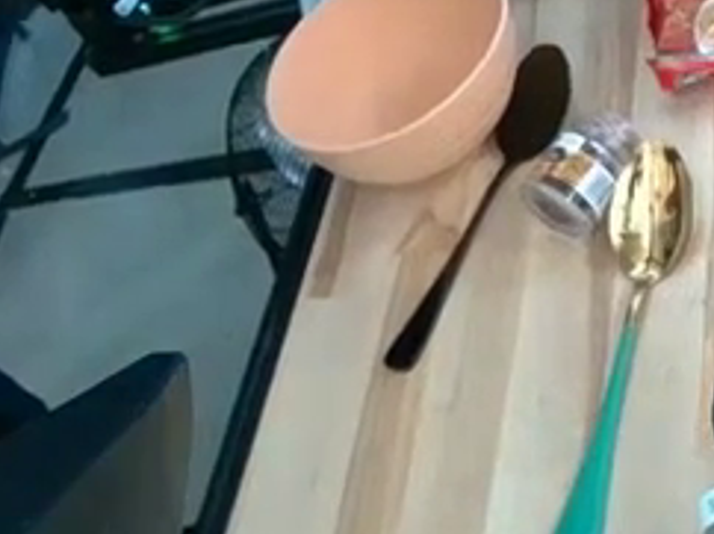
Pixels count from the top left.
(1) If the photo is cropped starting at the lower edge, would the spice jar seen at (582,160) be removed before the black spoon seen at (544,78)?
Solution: yes
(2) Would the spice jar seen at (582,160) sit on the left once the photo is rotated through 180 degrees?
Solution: yes
